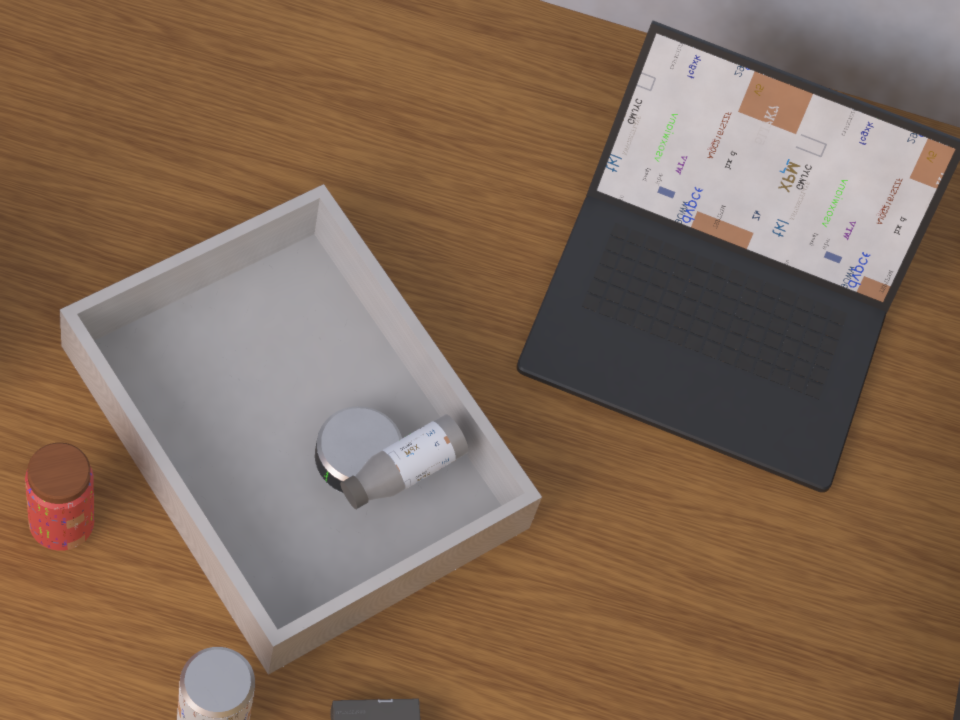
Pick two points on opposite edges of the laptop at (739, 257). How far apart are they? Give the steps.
True size: about 38.4 cm
Edge pixels: (670, 433), (809, 81)
Size in the image = sqrt((809 - 670)^2 + (433 - 81)^2) = 378 px
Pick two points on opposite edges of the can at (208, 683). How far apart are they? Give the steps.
True size: about 6.5 cm
Edge pixels: (180, 683), (254, 683)
Size in the image = 254 - 180 = 74 px
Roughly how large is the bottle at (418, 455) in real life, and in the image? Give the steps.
True size: about 12.7 cm
Edge pixels: (346, 497), (460, 431)
Size in the image = sqrt((460 - 346)^2 + (497 - 431)^2) = 132 px
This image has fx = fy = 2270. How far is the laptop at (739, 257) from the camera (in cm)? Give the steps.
Depth = focal length * true size / size in the image = 2270 * 38.4 / 378 = 230.6 cm
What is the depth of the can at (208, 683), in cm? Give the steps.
Depth = focal length * true size / size in the image = 2270 * 6.5 / 74 = 199.4 cm
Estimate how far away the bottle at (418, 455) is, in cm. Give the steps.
Depth = focal length * true size / size in the image = 2270 * 12.7 / 132 = 218.4 cm
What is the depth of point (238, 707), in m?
1.993
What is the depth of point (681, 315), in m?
2.368
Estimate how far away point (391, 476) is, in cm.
216.5
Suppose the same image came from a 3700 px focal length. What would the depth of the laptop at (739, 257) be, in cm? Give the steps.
Depth = focal length * true size / size in the image = 3700 * 38.4 / 378 = 375.9 cm
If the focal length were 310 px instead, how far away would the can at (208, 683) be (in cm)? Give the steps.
Depth = focal length * true size / size in the image = 310 * 6.5 / 74 = 27.2 cm
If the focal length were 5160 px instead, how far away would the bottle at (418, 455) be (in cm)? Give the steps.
Depth = focal length * true size / size in the image = 5160 * 12.7 / 132 = 496.5 cm
